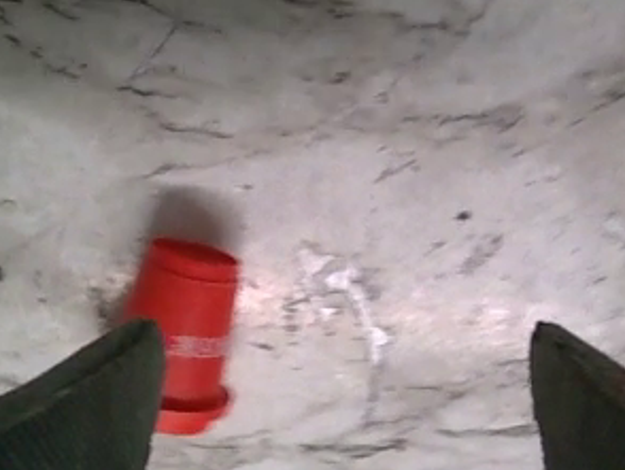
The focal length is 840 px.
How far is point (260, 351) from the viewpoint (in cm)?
23.2

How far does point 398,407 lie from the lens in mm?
241

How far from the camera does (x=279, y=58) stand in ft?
0.671

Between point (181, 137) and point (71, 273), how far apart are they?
4.7cm

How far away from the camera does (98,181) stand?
0.696ft

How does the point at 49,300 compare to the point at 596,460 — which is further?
the point at 49,300

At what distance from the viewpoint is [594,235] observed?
0.743 ft

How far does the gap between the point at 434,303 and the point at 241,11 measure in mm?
93

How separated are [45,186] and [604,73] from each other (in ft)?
0.476

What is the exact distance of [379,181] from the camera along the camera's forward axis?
0.217 m

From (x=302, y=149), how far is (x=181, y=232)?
38 millimetres

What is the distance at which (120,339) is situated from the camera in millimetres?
131

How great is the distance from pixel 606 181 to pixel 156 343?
13.5cm

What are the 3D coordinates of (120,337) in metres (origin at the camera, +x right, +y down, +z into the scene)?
(-0.030, 0.016, 0.132)

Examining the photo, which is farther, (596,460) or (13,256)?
(13,256)

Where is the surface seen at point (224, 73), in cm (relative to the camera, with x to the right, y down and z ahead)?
(-2.1, -3.9, 20.5)

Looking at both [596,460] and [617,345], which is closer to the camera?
[596,460]

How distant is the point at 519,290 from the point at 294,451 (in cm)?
8.0

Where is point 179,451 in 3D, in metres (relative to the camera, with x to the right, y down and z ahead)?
(-0.038, 0.062, 0.241)

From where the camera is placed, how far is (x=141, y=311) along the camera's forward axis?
210 millimetres

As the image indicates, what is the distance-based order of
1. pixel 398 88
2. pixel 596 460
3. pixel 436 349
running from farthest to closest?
pixel 436 349 → pixel 398 88 → pixel 596 460

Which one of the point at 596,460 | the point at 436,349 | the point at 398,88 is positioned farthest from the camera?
the point at 436,349

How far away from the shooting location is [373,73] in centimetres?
20.7
